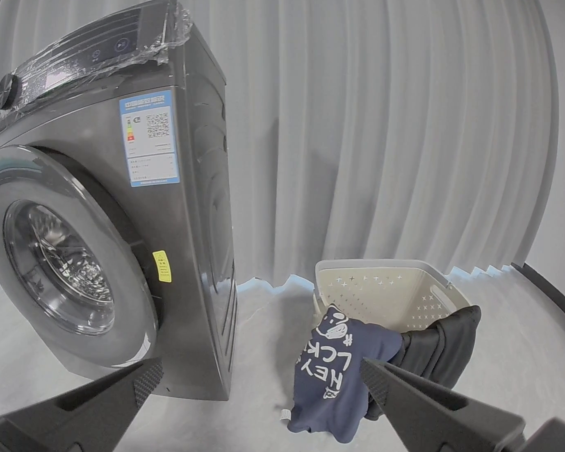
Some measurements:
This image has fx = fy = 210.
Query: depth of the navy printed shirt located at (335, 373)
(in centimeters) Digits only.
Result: 34
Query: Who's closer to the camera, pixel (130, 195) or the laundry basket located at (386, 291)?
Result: pixel (130, 195)
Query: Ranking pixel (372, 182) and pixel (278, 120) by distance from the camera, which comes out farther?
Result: pixel (372, 182)
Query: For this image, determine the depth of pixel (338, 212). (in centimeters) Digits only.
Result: 86
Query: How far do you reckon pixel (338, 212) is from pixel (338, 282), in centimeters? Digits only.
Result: 35
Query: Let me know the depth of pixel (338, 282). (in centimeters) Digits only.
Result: 60
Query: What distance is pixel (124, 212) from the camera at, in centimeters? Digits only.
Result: 24
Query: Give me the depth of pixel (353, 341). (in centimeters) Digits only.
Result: 33
